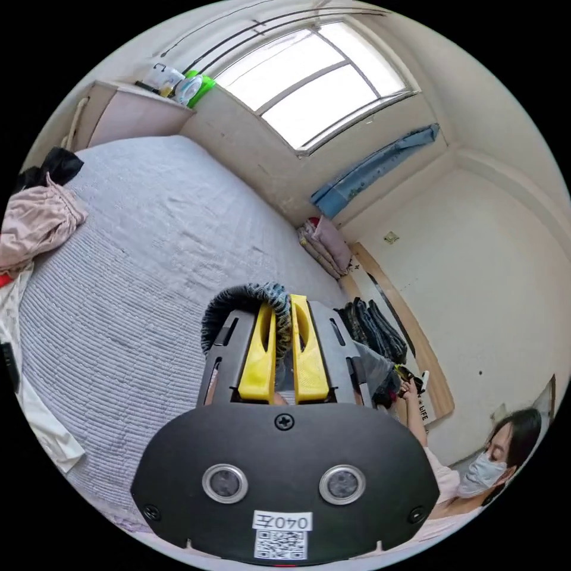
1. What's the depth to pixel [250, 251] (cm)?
96
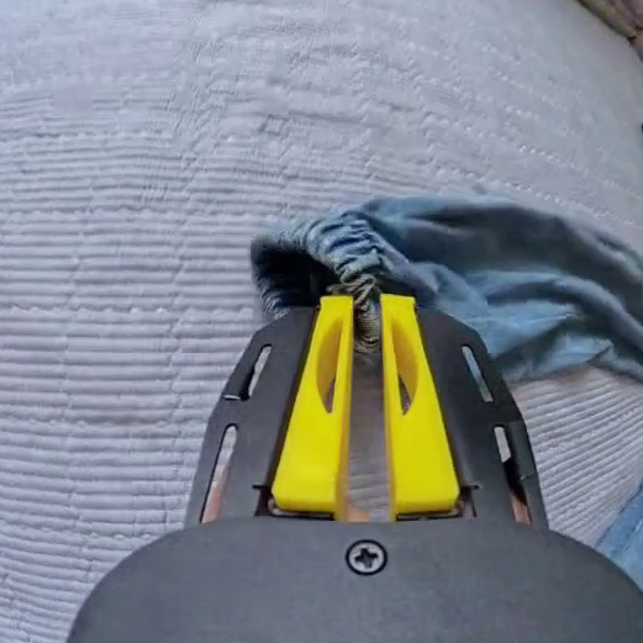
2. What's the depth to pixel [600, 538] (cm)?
32
